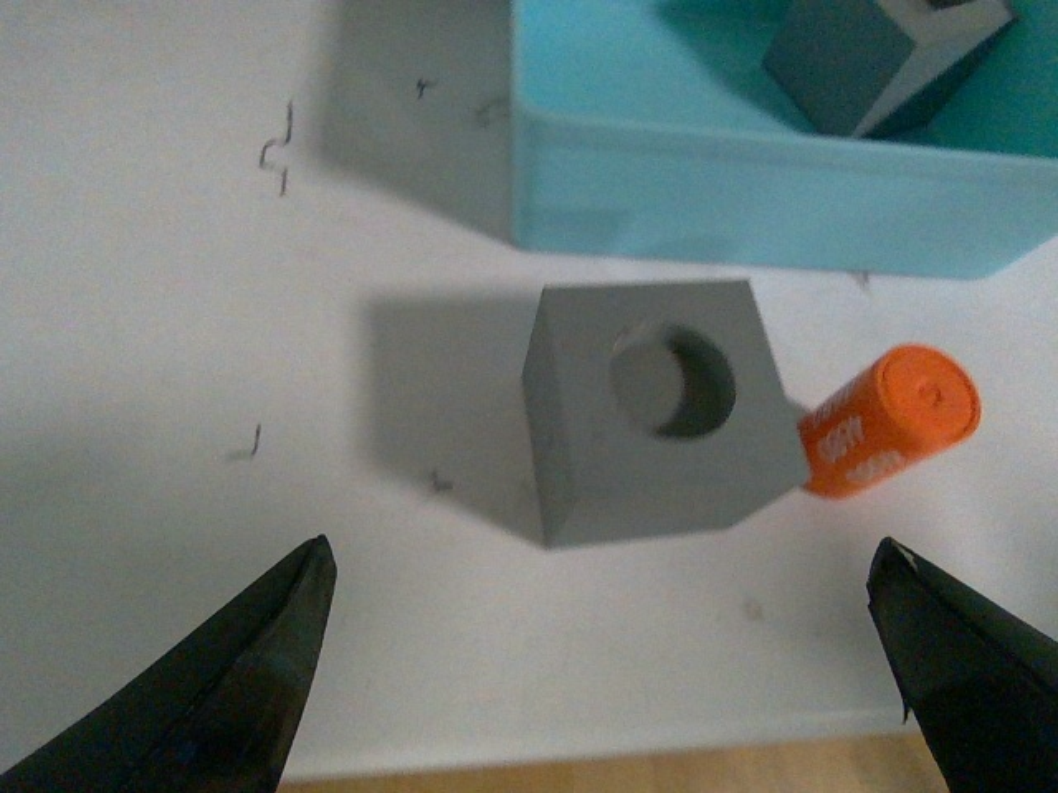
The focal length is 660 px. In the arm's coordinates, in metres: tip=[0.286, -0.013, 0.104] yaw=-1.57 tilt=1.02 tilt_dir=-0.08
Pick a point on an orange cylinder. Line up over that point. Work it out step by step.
Orange cylinder: at (913, 405)
Spot straight below the gripper: (480, 677)
Offset right in the image ≈ 0.159 m
Offset up in the image ≈ 0.095 m
Image right, in the arm's axes = (cos(yaw), sin(yaw)) = (cos(-1.57), sin(-1.57)) = (0.001, -1.000)
Image up, in the arm's axes = (-sin(yaw), cos(yaw)) = (1.000, 0.001)
Move = offset right · image right + offset up · image up = 0.159 · (0.001, -1.000) + 0.095 · (1.000, 0.001) = (0.095, -0.159) m
New position = tip + move = (0.286, -0.013) + (0.095, -0.159) = (0.381, -0.172) m
Distance to move = √(0.095² + (-0.159)²) = 0.185 m
Lined up before the move (within 0.02 m)? 0.185 ≥ 0.02, so no
